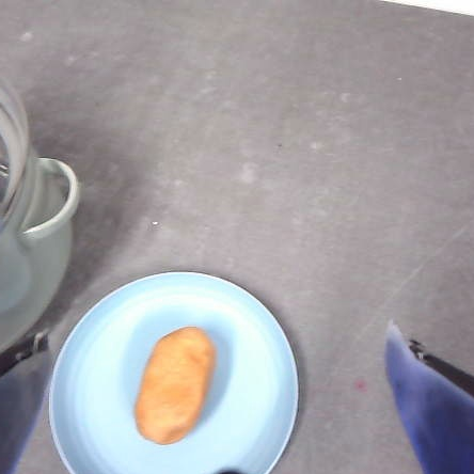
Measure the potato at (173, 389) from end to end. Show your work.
Physical size ~ 8.9 cm
Opposite edges: (157, 442), (193, 327)
Apparent size = sqrt((193 - 157)**2 + (442 - 327)**2) = 121 px
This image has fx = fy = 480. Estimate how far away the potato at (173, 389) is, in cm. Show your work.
Distance = focal length * physical size / apparent size = 480 * 8.9 / 121 = 35.3 cm
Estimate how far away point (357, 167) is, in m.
0.523
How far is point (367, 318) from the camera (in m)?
0.440
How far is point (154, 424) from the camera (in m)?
0.349
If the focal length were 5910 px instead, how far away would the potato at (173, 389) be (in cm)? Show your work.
Distance = focal length * physical size / apparent size = 5910 * 8.9 / 121 = 434.7 cm
